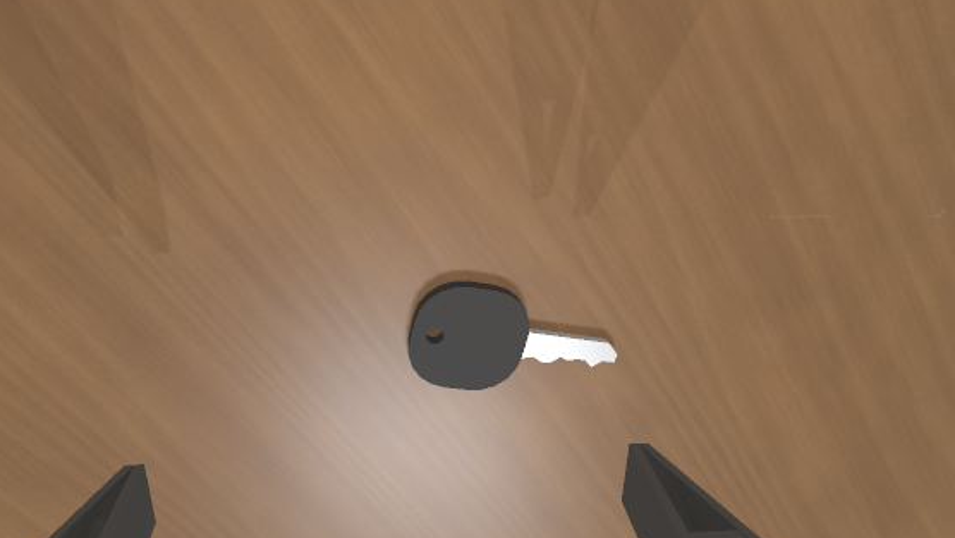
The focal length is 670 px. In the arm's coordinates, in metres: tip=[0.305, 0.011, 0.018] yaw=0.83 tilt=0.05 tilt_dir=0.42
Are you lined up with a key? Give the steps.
Key: at (486, 337)
Going straight down, the gripper lands at: (378, 350)
Offset right in the image: about 0.024 m
Offset up in the image: about 0.004 m
Image right, in the arm's axes = (cos(yaw), sin(yaw)) = (cos(0.83), sin(0.83)) = (0.675, 0.738)
Image up, in the arm's axes = (-sin(yaw), cos(yaw)) = (-0.738, 0.675)
Move = offset right * image right + offset up * image up = 0.024 * (0.675, 0.738) + 0.004 * (-0.738, 0.675) = (0.013, 0.020) m
Target = tip + move = (0.305, 0.011) + (0.013, 0.020) = (0.318, 0.031) m
Distance to move = sqrt(0.013^2 + 0.020^2) = 0.024 m
Lined up (within 0.02 m)? 0.024 >= 0.02, so no
